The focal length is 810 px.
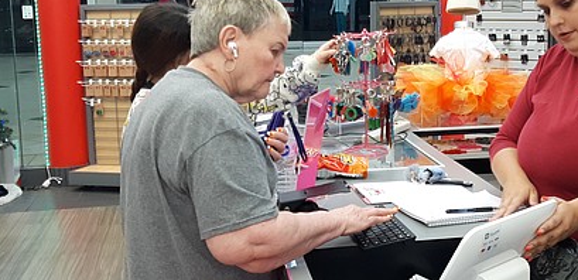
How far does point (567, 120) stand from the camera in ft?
6.59

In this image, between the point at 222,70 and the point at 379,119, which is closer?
the point at 222,70

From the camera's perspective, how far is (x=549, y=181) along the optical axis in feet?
6.82

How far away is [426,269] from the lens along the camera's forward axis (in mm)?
2180

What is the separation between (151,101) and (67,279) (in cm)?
372

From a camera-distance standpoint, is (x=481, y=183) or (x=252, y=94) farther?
(x=481, y=183)

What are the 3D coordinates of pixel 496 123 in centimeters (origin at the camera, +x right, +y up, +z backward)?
(121, 9, -464)

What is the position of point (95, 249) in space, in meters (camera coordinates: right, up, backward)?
(-1.32, -0.75, -5.82)

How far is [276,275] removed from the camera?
208cm

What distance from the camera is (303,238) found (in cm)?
182

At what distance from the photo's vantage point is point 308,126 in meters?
3.10

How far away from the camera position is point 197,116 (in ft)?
5.57

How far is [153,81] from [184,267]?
3.96 ft

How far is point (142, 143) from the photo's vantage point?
1795 millimetres

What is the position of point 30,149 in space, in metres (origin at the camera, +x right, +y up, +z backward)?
(-2.51, -0.08, -8.30)

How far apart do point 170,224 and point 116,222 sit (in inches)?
191

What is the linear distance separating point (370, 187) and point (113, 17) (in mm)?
5377

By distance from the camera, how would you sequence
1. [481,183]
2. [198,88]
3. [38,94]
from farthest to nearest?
[38,94], [481,183], [198,88]

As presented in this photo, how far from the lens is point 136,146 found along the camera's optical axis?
1819 millimetres

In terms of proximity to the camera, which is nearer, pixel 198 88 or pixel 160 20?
pixel 198 88

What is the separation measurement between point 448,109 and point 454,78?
0.60 ft

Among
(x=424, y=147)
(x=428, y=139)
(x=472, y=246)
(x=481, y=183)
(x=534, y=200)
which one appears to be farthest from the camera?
(x=428, y=139)

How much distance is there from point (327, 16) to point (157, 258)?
11.0m
